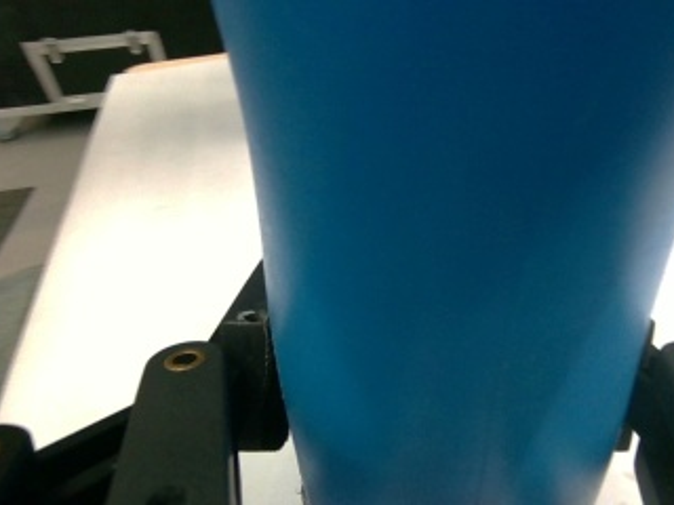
Looking through the camera, the bottle @ <453, 211> is about 4cm away.
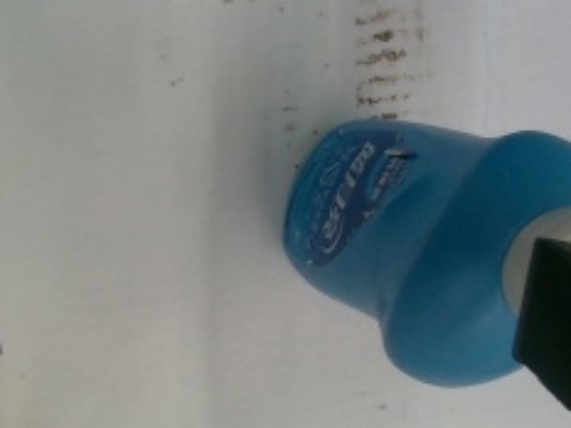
Looking through the camera, the point at <466, 57> is about 32cm away.
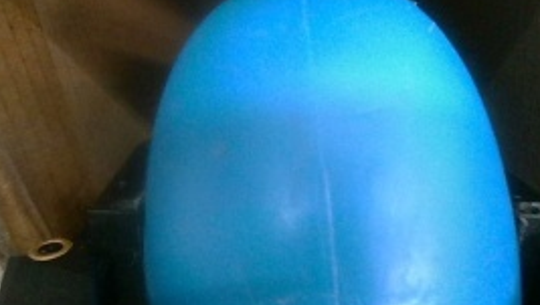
Looking through the camera, the blue plastic bottle @ <328, 182> is about 7cm away.
